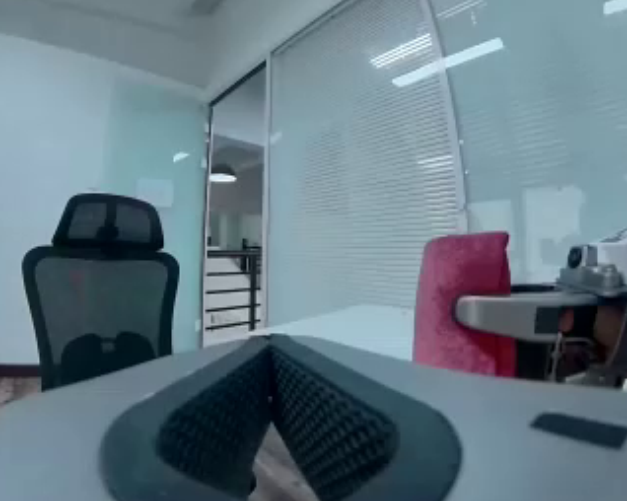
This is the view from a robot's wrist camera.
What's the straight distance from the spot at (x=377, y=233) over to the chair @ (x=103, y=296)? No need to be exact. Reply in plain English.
The distance is about 1.1 m.
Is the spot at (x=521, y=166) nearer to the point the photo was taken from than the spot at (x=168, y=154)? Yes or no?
Yes.
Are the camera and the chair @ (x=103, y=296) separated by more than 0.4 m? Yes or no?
Yes.
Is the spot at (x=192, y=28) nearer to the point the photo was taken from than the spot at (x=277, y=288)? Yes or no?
No.
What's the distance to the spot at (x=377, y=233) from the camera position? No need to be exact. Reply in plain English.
Somewhere near 1.3 m.
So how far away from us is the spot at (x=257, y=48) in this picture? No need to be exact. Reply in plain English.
The camera is 1.8 m from the spot at (x=257, y=48).
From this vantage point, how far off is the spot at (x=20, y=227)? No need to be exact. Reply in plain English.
The spot at (x=20, y=227) sits about 1.5 m away.
